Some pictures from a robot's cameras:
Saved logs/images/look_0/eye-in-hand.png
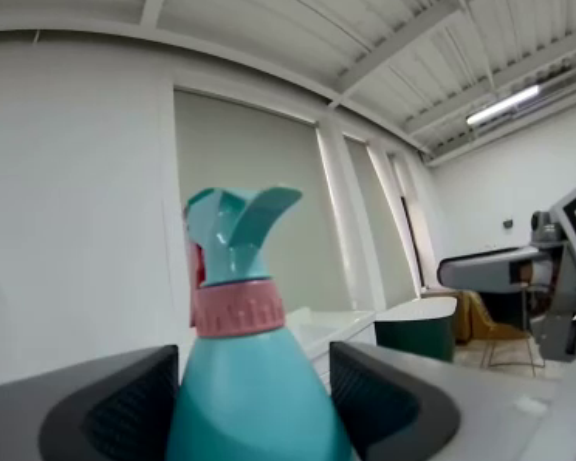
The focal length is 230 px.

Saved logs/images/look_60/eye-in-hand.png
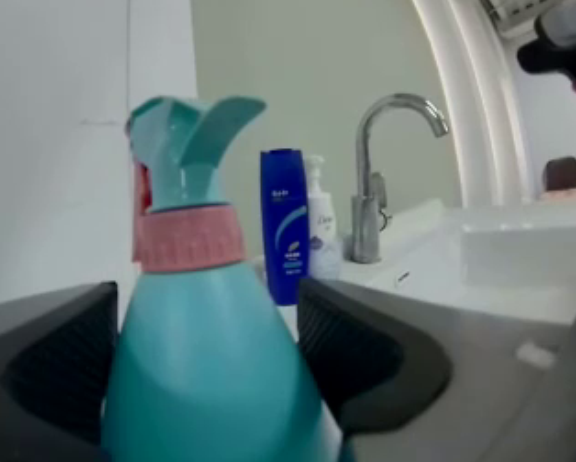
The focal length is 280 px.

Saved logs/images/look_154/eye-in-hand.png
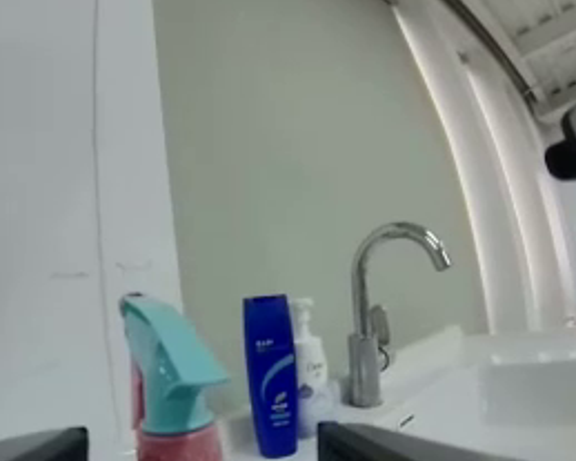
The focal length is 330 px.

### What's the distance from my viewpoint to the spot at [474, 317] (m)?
1.29 m

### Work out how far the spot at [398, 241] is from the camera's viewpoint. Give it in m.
1.02 m

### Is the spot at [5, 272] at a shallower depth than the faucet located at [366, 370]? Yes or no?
yes

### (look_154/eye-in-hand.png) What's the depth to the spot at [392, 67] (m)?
1.43 m

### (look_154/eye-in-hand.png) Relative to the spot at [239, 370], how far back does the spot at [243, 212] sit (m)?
0.11 m

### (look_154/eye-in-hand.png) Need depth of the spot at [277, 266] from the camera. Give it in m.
0.67 m

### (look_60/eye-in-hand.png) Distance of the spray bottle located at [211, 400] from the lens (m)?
0.06 m

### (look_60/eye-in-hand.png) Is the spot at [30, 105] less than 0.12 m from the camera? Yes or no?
no

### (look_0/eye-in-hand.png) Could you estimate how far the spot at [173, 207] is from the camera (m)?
1.07 m

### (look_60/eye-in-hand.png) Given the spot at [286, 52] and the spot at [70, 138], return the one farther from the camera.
the spot at [286, 52]

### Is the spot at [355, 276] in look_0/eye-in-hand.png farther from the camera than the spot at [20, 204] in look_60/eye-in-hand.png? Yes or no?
yes

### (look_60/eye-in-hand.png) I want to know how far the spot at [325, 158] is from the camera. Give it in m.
0.70 m

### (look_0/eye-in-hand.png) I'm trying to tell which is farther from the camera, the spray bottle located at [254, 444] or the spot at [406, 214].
the spot at [406, 214]

